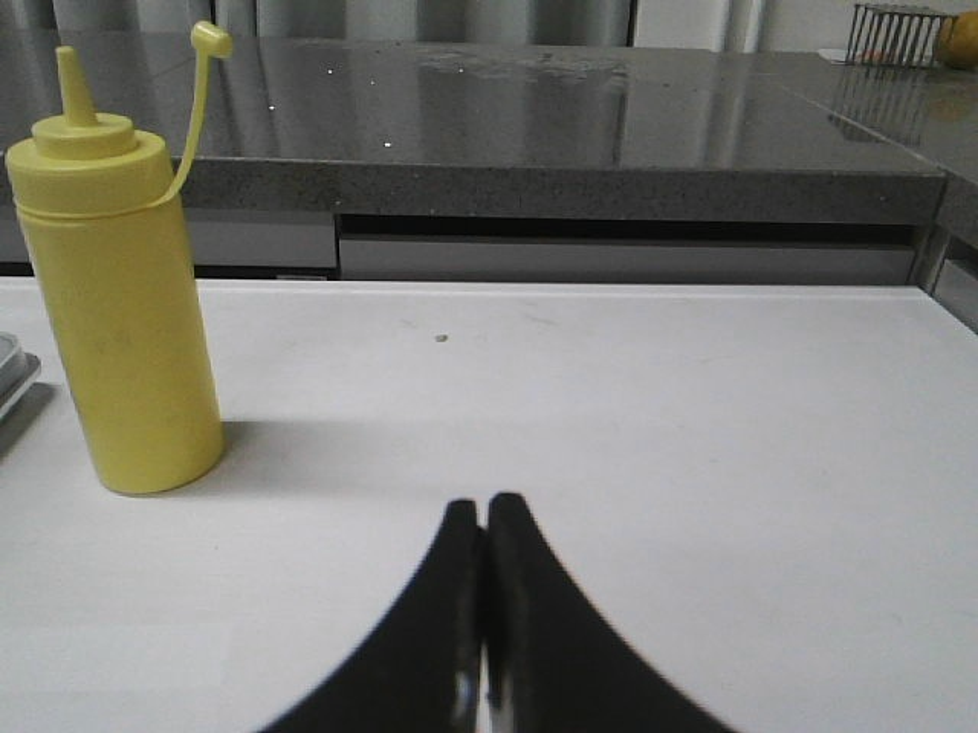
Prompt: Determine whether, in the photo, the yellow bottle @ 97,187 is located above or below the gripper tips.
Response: Above

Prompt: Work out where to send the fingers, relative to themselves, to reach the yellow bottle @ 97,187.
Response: Left by 155 mm, then up by 26 mm, then forward by 198 mm

